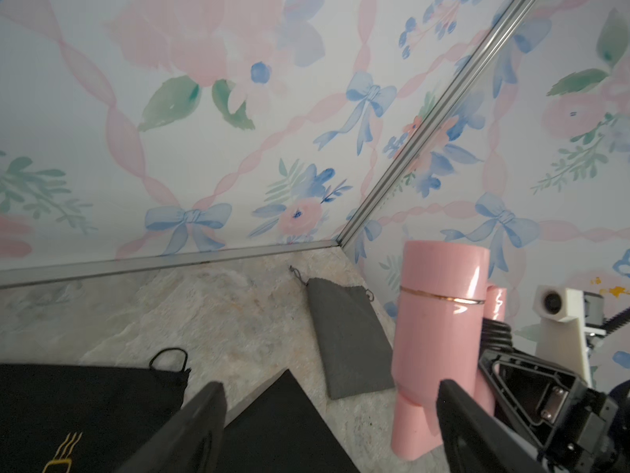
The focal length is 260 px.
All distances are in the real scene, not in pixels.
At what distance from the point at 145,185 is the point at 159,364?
0.24m

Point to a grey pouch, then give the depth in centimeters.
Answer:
[348,340], 55.6 centimeters

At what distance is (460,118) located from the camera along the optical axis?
640 mm

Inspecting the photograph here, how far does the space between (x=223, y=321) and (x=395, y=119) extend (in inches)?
21.47

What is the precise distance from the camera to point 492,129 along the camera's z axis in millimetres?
592

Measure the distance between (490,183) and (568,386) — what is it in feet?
1.69

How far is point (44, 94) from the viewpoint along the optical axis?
284mm

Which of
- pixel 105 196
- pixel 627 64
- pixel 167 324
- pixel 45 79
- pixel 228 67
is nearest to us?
pixel 45 79

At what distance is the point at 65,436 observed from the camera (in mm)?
283

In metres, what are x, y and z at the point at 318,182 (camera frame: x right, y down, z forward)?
(0.010, -0.117, 0.620)

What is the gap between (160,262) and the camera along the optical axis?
0.48 meters

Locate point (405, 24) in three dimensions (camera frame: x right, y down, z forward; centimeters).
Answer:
(15.6, -33.9, 44.8)

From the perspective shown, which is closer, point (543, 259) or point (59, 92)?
point (59, 92)

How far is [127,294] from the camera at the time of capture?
0.42 m

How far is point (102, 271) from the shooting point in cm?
42.4

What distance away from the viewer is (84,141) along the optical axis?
0.33 meters

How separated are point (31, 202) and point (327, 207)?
53.2cm

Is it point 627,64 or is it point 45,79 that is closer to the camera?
point 45,79
